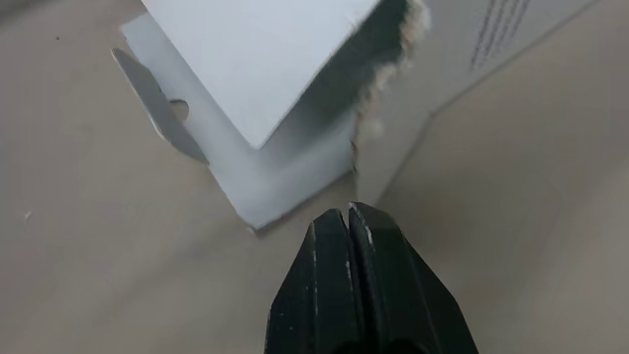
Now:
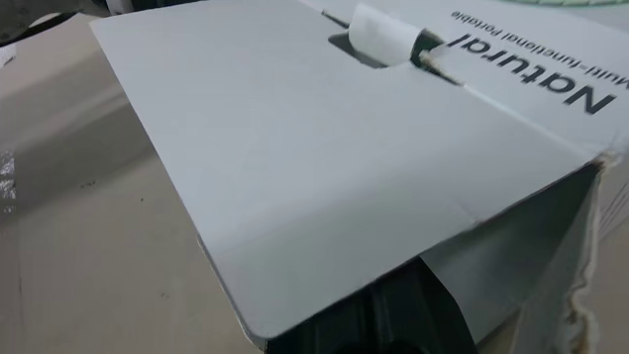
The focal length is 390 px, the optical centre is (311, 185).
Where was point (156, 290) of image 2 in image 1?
[79, 120]
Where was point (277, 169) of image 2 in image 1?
out of view
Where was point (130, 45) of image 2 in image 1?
out of view
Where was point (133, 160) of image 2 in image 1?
out of view
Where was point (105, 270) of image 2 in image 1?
[23, 105]
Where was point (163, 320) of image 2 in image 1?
[88, 146]
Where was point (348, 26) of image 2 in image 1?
out of view
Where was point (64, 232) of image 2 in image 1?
out of view
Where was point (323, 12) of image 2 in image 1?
out of view
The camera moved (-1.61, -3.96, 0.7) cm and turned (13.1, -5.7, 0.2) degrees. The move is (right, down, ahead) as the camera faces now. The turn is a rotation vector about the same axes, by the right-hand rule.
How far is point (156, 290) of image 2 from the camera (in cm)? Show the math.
Match in image 1: (79, 120)
Lens distortion: small
Corrected for the turn = (79, 120) rotated by (-13.1, 5.7, -0.2) degrees = (131, 212)
Disparity in y = 212 - 290 = -78 px
Pixels from centre = 212 - 185 = 27 px
Depth = (focal length × move down - pixels from centre × move ahead) / disparity = (390 × (-3.96) - 27 × 0.7) / (-78) = (-1544.4 - 18.9) / (-78) = -1563.3 / (-78) = 20.0 cm
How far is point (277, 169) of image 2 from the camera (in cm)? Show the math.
Match in image 1: out of view, so can't triangulate
Depth ≈ 8.6 cm
